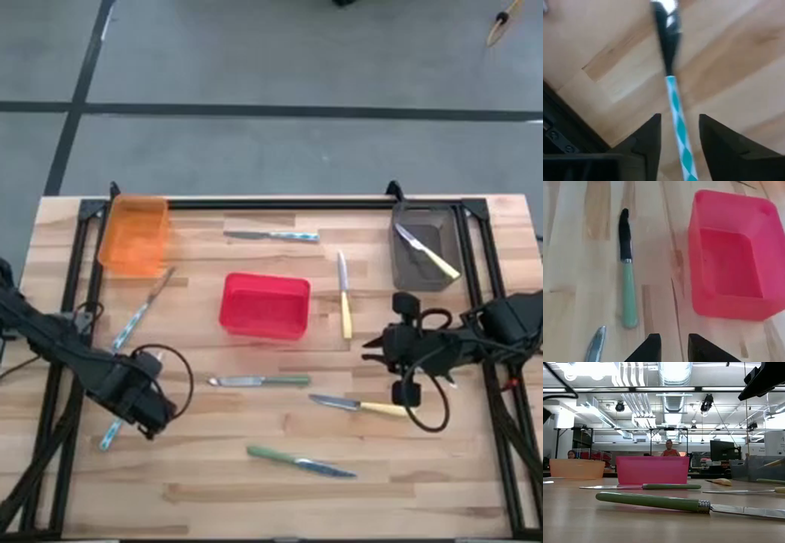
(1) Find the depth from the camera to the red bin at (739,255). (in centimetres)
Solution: roughly 38.8 centimetres
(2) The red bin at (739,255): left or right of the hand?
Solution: right
